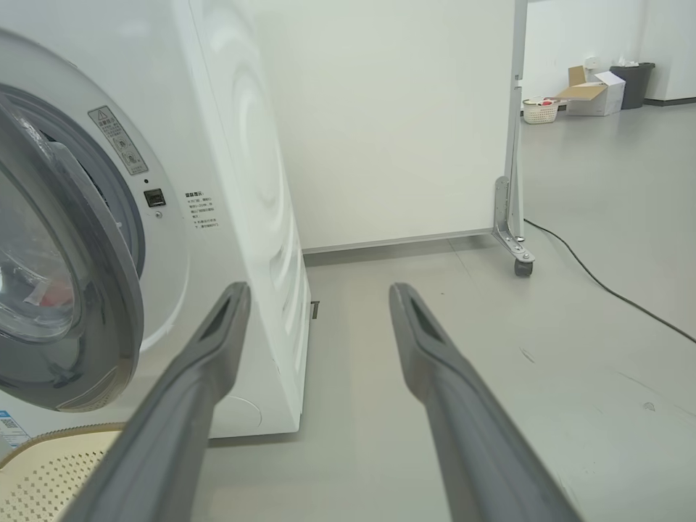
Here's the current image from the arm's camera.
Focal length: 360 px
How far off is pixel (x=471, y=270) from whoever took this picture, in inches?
~42.9 inches

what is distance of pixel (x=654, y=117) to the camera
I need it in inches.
~96.8 inches

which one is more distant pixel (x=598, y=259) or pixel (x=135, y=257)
pixel (x=598, y=259)

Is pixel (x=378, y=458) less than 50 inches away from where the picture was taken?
yes

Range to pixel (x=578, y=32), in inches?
~101.1 inches

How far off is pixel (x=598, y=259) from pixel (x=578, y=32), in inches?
~89.8 inches

